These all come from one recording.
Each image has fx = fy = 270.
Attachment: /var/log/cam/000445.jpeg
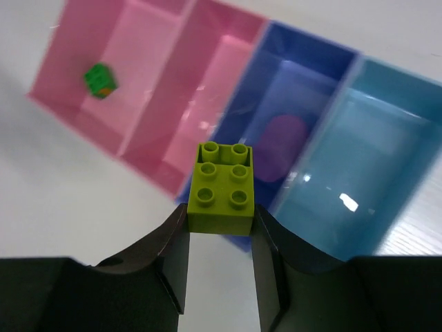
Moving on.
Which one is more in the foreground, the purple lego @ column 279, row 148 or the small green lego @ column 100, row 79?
the purple lego
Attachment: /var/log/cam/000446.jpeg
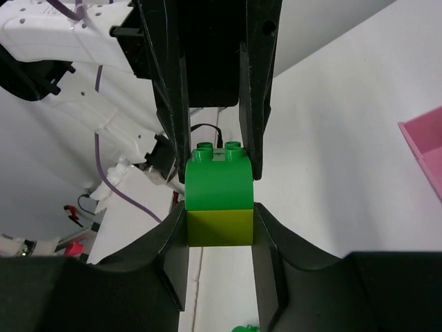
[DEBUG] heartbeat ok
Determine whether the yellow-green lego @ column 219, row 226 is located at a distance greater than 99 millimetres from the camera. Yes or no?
yes
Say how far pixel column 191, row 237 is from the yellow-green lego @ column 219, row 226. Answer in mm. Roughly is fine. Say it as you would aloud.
fourteen millimetres
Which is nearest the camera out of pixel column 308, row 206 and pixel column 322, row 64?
pixel column 308, row 206
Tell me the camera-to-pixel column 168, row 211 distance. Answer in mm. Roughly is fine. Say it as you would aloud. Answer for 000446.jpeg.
six hundred eighty millimetres
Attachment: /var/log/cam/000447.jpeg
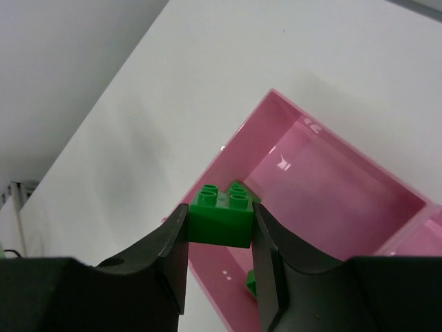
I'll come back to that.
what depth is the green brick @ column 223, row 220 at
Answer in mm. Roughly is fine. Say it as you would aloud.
one hundred twenty-seven millimetres
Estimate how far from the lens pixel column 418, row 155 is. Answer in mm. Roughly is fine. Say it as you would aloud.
two hundred thirty-two millimetres
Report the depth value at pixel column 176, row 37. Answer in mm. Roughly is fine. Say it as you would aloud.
four hundred forty-nine millimetres
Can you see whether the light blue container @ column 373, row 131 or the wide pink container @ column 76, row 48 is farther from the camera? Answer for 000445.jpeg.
the wide pink container
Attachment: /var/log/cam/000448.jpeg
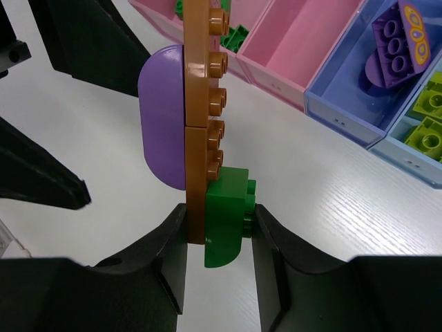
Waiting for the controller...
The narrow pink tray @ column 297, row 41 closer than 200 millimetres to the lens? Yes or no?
no
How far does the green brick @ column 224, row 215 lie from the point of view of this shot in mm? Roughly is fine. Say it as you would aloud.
one hundred thirty millimetres
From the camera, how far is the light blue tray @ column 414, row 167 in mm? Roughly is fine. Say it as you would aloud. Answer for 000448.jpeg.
two hundred forty-one millimetres
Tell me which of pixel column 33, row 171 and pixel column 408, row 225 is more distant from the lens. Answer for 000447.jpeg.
pixel column 33, row 171
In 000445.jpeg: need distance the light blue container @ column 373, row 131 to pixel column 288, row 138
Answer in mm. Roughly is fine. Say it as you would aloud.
seventy-eight millimetres
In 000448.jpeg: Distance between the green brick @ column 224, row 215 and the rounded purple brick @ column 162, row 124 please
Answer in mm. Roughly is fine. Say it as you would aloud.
fifty-one millimetres
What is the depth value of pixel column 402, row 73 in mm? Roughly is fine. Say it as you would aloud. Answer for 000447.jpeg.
two hundred fifty-three millimetres
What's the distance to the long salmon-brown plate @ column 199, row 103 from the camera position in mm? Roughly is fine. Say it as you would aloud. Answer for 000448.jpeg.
one hundred eight millimetres
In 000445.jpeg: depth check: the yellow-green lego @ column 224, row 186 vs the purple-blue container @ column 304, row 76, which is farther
the purple-blue container
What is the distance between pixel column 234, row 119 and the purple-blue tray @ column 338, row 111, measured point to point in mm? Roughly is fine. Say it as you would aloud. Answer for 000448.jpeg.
one hundred thirty-three millimetres
